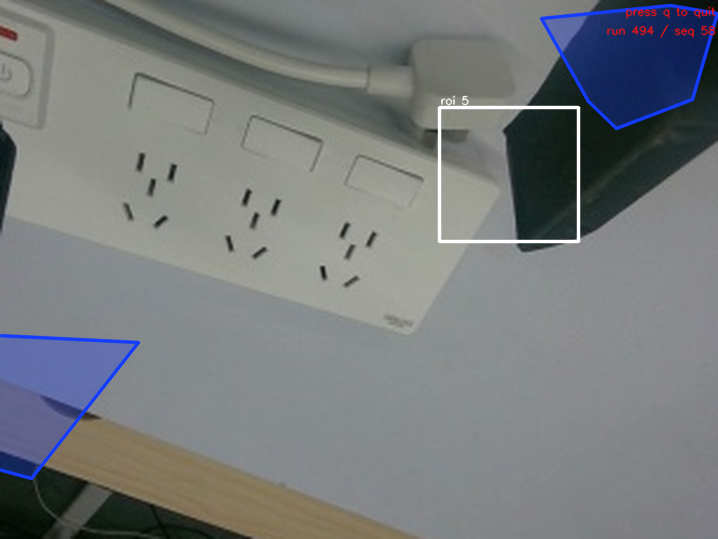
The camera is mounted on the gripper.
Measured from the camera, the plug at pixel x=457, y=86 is 0.188 m away.
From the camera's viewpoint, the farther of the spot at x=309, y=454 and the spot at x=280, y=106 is the spot at x=309, y=454.
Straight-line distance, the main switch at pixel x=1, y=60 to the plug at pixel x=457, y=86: 0.162 m.
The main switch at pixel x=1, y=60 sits 0.167 m from the camera.
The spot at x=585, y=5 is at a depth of 0.208 m.
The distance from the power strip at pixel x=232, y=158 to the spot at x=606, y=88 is 0.155 m.
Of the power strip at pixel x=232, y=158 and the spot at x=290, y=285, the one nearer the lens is the power strip at pixel x=232, y=158.
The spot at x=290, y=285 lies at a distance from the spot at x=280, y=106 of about 0.082 m.
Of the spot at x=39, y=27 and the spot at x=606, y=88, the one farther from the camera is the spot at x=39, y=27.
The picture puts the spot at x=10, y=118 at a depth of 0.179 m.
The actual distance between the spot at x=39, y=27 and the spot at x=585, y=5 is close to 0.203 m.
